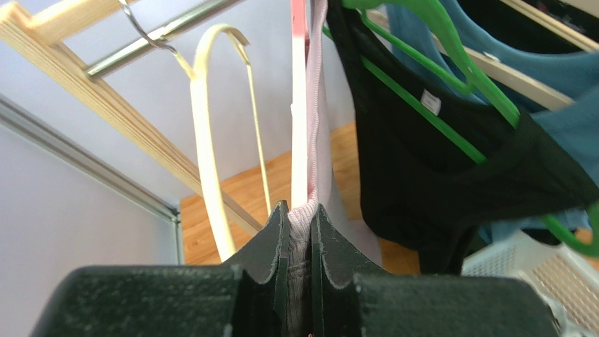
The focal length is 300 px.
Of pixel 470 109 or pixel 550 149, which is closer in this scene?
pixel 550 149

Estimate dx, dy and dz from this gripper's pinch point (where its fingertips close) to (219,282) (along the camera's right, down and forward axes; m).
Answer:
(-0.008, -0.007, -0.117)

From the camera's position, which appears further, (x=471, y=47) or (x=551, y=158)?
(x=471, y=47)

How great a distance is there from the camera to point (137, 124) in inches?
9.38

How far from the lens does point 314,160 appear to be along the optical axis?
136 millimetres

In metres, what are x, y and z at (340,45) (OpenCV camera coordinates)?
(0.043, -0.149, 0.359)

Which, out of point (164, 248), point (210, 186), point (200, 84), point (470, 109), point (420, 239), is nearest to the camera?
point (210, 186)

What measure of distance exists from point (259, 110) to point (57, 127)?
40.3 cm

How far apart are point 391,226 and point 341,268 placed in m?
0.541

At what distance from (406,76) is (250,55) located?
37.7cm

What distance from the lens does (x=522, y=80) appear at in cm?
29.0

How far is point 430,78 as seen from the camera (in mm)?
295

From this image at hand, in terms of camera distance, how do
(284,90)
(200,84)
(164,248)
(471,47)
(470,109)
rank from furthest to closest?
1. (164,248)
2. (284,90)
3. (471,47)
4. (470,109)
5. (200,84)

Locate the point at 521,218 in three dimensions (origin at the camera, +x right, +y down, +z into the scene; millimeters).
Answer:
(195, 43, 270)

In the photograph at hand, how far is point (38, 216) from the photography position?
0.513m

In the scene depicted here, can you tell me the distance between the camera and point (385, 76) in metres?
0.344

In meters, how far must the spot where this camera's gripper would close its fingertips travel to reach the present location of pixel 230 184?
0.729

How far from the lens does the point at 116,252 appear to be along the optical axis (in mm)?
642

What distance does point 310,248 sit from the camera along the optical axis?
0.319 feet

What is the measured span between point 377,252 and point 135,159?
586mm

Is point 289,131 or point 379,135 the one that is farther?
point 289,131

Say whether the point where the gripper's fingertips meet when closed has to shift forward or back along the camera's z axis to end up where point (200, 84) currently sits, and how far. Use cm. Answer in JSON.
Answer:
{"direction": "forward", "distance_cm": 8.1}

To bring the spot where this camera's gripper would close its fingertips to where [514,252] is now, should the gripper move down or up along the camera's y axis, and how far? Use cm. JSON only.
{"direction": "down", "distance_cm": 11.7}

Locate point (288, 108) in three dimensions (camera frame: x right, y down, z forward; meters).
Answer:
(-0.038, -0.151, 0.733)

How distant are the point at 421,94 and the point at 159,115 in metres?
0.537

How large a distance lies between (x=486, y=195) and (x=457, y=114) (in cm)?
8.8

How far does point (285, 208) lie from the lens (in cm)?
12.7
